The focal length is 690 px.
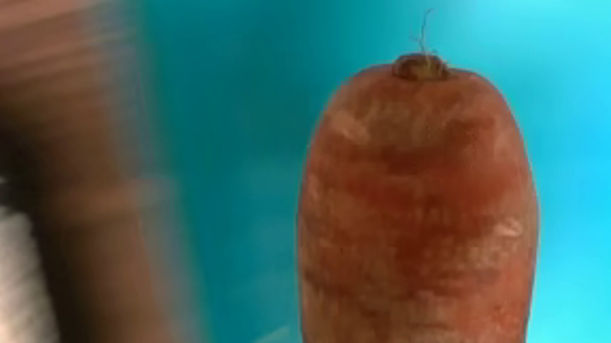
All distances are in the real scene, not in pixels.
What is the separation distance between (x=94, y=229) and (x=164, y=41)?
0.06m

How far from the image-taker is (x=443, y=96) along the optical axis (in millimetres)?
67

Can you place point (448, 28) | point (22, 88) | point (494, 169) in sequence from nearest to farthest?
point (494, 169) → point (448, 28) → point (22, 88)

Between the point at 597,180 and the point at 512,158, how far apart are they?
133 millimetres

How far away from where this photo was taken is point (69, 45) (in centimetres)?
19.3

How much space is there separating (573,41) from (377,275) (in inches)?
5.15

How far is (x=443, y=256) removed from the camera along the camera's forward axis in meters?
0.07

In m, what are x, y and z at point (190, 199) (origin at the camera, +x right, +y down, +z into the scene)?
(-0.031, 0.008, 0.203)

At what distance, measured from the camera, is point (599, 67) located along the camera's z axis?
0.574 feet

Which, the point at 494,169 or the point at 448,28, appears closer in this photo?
the point at 494,169

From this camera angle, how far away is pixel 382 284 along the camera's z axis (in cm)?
6.8

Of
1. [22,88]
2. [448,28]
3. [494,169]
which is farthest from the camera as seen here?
[22,88]

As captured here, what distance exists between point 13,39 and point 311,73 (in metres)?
0.08

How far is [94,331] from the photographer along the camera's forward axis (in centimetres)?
22.2

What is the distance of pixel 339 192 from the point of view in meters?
0.07

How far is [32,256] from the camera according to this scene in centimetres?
21.6

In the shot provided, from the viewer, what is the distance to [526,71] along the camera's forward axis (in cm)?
17.8

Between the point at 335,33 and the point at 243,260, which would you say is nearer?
the point at 335,33

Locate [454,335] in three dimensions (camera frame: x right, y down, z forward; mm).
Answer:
(15, 16, 68)

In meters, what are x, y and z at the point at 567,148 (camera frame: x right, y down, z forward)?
(0.072, -0.006, 0.183)

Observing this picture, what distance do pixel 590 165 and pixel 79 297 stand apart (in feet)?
0.51

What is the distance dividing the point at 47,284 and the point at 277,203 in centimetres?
7.4
